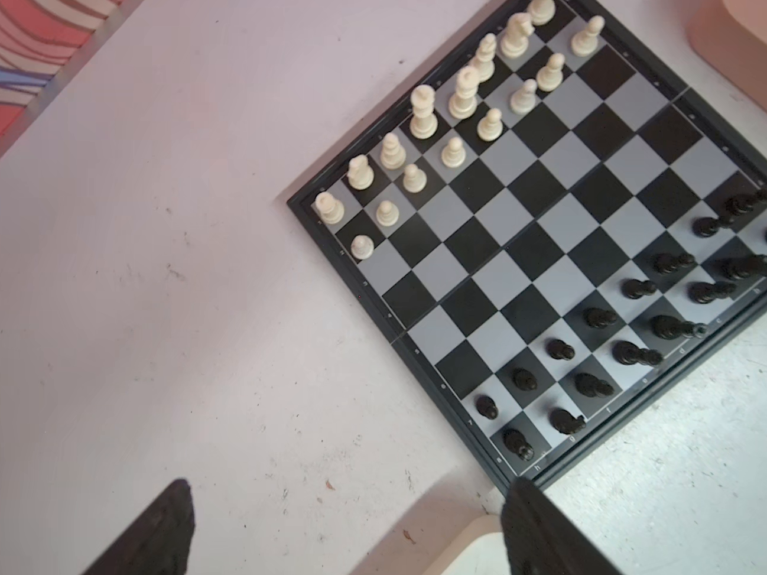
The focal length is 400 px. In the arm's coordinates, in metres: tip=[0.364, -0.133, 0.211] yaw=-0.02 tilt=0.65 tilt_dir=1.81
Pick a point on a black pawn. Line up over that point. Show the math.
Black pawn: pixel (634, 288)
Going straight down, the gripper lands at: (392, 403)
Error right in the image ≈ 0.153 m
Error up in the image ≈ 0.070 m
Image right, in the arm's axes = (cos(yaw), sin(yaw)) = (cos(-0.02), sin(-0.02)) = (1.000, -0.020)
Image up, in the arm's axes = (-sin(yaw), cos(yaw)) = (0.020, 1.000)
Move = error right * image right + error up * image up = 0.153 * (1.000, -0.020) + 0.070 * (0.020, 1.000) = (0.154, 0.067) m
New position = tip + move = (0.364, -0.133) + (0.154, 0.067) = (0.518, -0.066) m
Length of the move = sqrt(0.154^2 + 0.067^2) = 0.168 m
Lined up to begin with (within 0.02 m)? 0.168 >= 0.02, so no
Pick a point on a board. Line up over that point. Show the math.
Board: pixel (525, 233)
Going straight down, the gripper lands at: (392, 403)
Error right in the image ≈ 0.093 m
Error up in the image ≈ 0.107 m
Image right, in the arm's axes = (cos(yaw), sin(yaw)) = (cos(-0.02), sin(-0.02)) = (1.000, -0.020)
Image up, in the arm's axes = (-sin(yaw), cos(yaw)) = (0.020, 1.000)
Move = error right * image right + error up * image up = 0.093 * (1.000, -0.020) + 0.107 * (0.020, 1.000) = (0.095, 0.105) m
New position = tip + move = (0.364, -0.133) + (0.095, 0.105) = (0.459, -0.028) m
Length of the move = sqrt(0.095^2 + 0.105^2) = 0.142 m
Lined up to begin with (within 0.02 m)? 0.142 >= 0.02, so no
